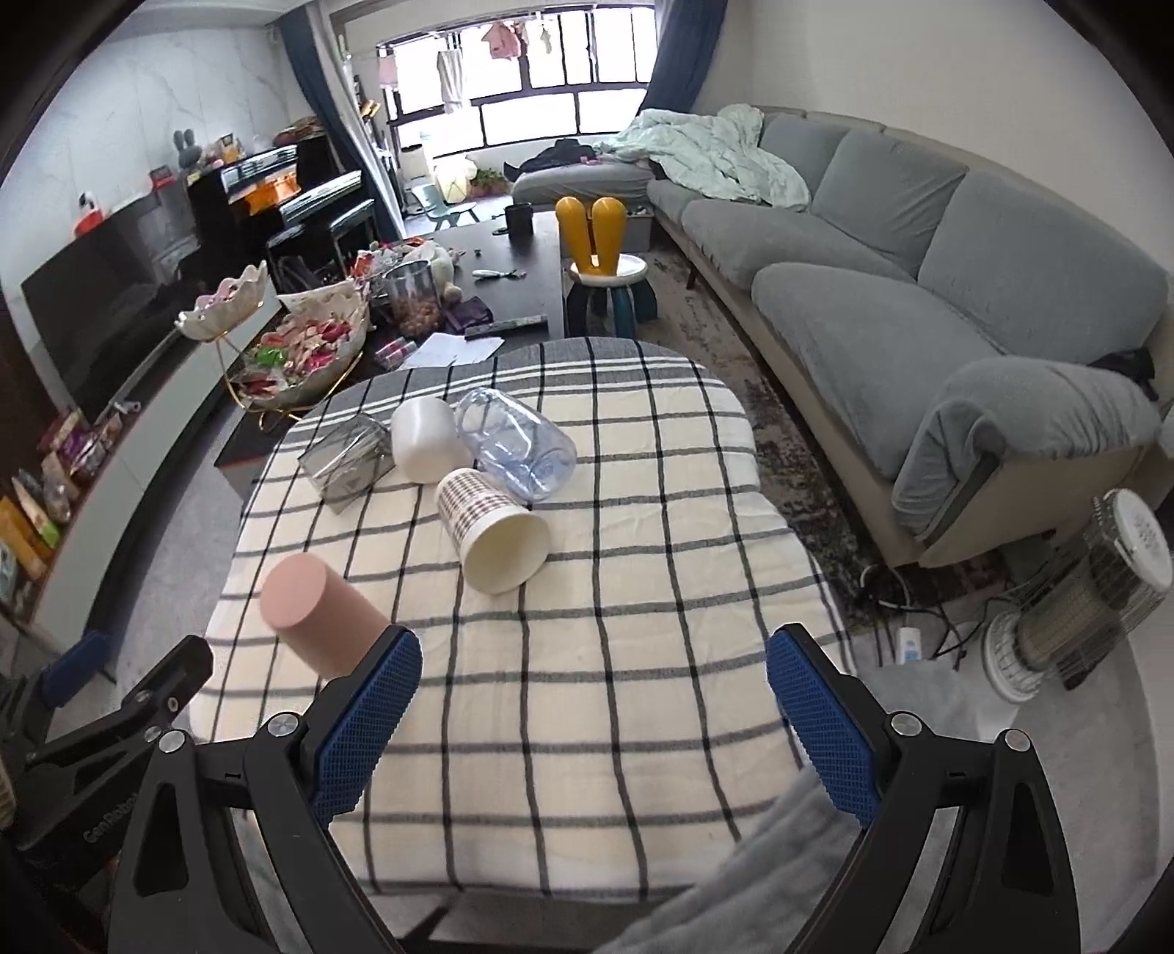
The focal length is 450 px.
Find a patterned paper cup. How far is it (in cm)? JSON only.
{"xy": [503, 541], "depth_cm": 32.7}
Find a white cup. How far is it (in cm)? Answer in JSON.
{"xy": [430, 448], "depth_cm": 39.8}
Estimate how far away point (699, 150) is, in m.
1.754
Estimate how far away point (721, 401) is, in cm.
48.2
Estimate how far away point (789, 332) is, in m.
0.903
